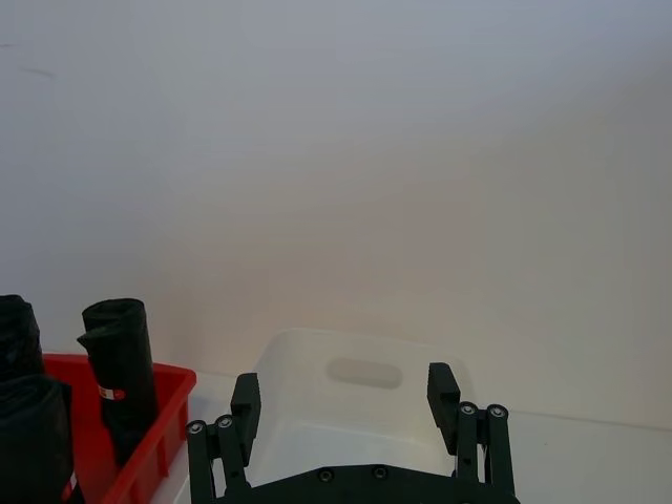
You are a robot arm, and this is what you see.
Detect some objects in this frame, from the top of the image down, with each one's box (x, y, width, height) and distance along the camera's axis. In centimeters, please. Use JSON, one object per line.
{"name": "black plastic bag roll", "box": [78, 298, 80, 167], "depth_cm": 33.2}
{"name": "white plastic bin", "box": [248, 330, 228, 156], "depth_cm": 44.3}
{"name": "red plastic basket", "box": [44, 354, 152, 150], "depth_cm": 36.9}
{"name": "black plastic bag roll", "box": [0, 375, 84, 129], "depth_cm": 23.9}

